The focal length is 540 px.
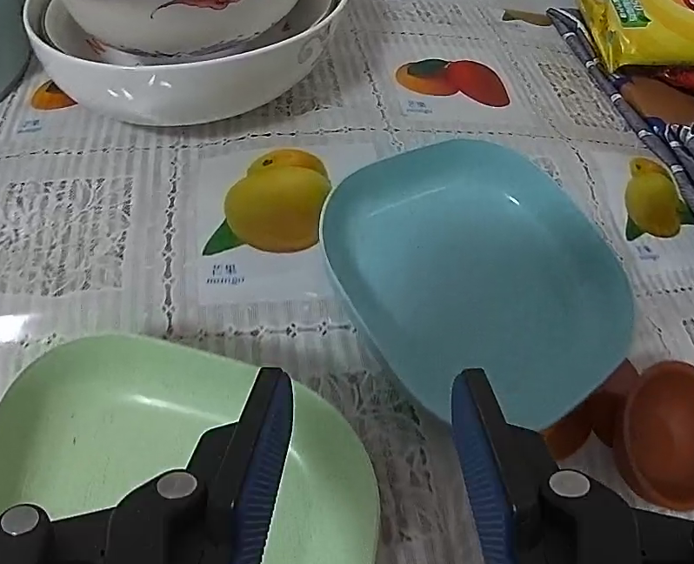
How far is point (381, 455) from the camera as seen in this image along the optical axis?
21.1 cm

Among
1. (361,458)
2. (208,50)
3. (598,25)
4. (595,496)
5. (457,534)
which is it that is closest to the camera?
(595,496)

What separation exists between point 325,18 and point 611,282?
0.208m

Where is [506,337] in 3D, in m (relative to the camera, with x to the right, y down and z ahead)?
(0.074, 0.026, 0.243)

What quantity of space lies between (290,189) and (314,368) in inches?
3.71

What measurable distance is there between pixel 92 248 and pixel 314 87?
0.172 meters

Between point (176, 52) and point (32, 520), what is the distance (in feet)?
0.762

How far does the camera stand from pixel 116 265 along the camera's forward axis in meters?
0.236

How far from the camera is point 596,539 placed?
66 mm

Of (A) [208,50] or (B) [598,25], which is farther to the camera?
(B) [598,25]

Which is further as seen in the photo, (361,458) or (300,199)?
(300,199)

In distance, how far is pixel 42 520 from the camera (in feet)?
0.218

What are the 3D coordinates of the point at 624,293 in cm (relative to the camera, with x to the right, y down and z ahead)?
(13.8, 0.7, 24.1)

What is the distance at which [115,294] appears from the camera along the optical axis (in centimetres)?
22.8

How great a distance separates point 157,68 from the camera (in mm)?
217

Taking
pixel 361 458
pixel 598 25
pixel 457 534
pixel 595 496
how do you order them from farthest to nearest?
1. pixel 598 25
2. pixel 457 534
3. pixel 361 458
4. pixel 595 496

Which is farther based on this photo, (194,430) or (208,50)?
(208,50)

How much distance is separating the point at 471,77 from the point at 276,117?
0.489ft

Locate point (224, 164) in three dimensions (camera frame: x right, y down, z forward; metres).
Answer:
(-0.065, -0.062, 0.275)

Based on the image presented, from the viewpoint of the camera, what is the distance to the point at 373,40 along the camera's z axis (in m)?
0.366

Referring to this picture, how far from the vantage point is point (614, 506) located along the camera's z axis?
72mm

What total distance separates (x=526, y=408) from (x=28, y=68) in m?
0.377

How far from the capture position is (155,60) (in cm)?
24.4
